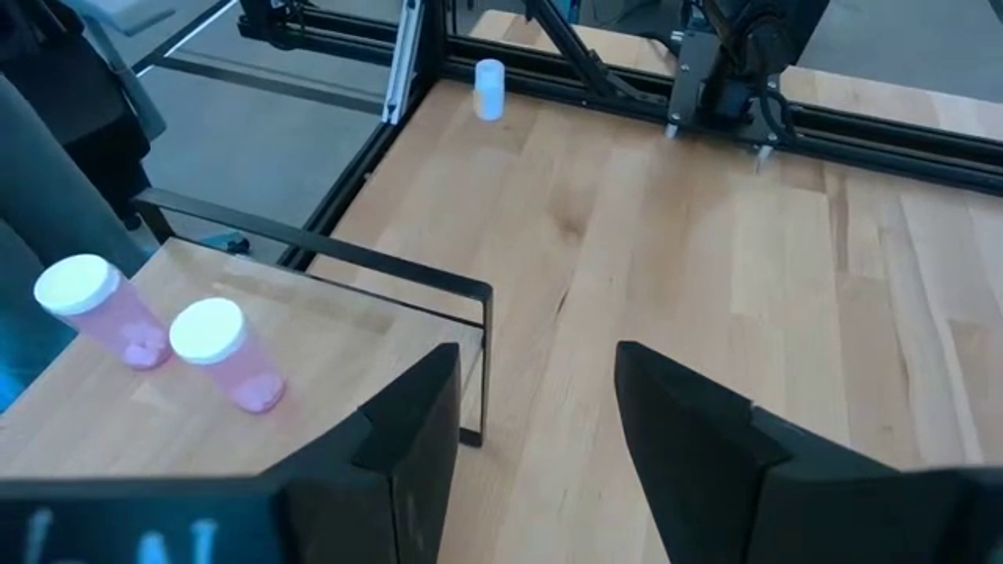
Quick one: the small white-capped medicine bottle @ (x=213, y=339) wider than 1 cm?
Options: Yes | No
Answer: Yes
To sit in the horizontal centre of the image, should the small white-capped medicine bottle @ (x=213, y=339) move right or left?
Options: right | left
Answer: right
Give the horizontal direction the white cap @ (x=79, y=282) has to move in to be centred in the image.
Options: right | left
Answer: right
